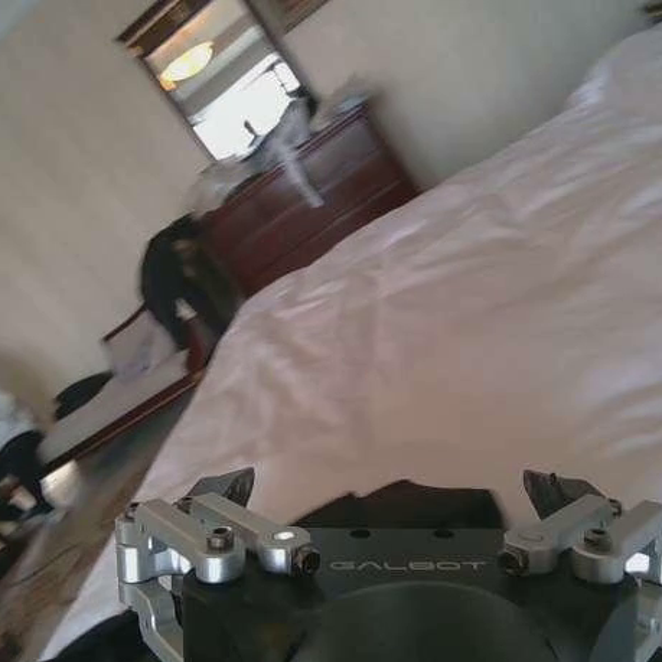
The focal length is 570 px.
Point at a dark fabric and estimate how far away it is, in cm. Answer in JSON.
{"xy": [81, 393], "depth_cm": 386.4}
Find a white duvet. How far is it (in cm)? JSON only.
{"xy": [596, 309], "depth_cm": 56.3}
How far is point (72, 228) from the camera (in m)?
3.608
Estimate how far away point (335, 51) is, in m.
3.114
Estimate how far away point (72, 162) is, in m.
3.427
